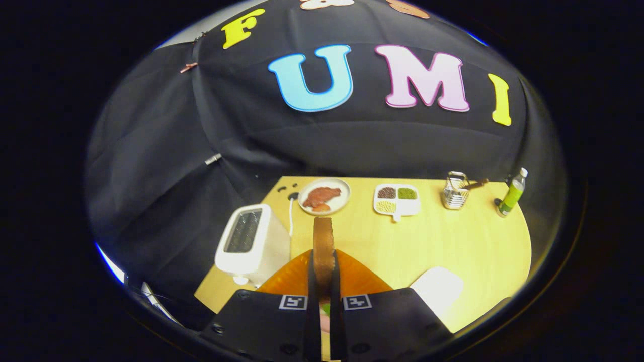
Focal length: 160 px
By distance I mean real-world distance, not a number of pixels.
the spot at column 463, row 182 distance from the spot at column 359, row 98: 50.8 centimetres
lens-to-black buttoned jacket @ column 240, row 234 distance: not visible
desk pixel: column 453, row 246
